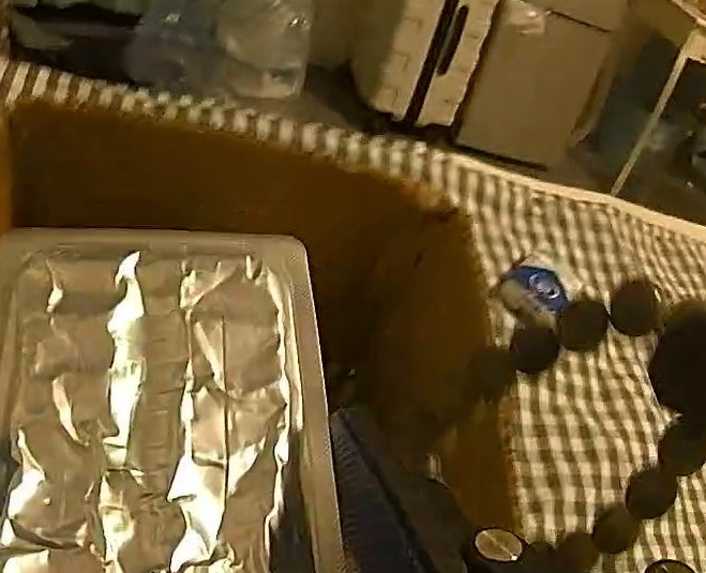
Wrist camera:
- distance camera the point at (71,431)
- 10.1 centimeters.
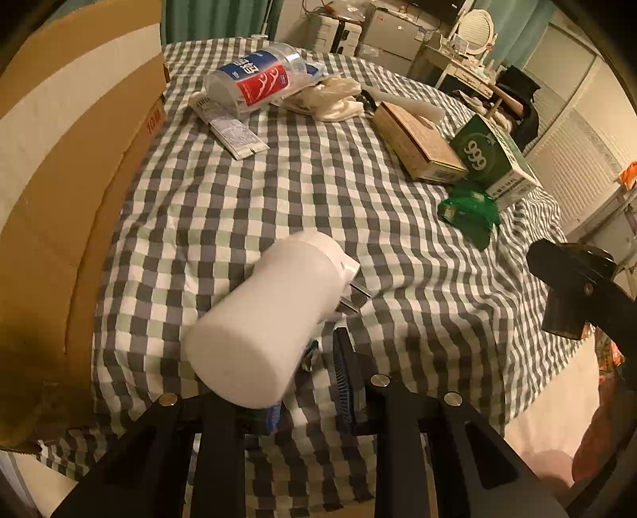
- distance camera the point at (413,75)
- 127.4 centimeters.
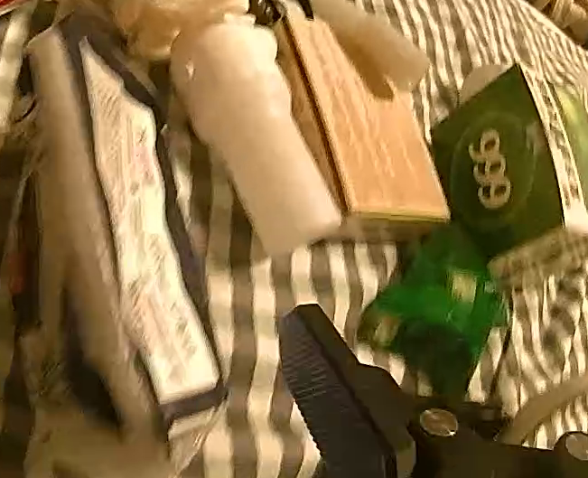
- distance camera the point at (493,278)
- 26.4 centimeters.
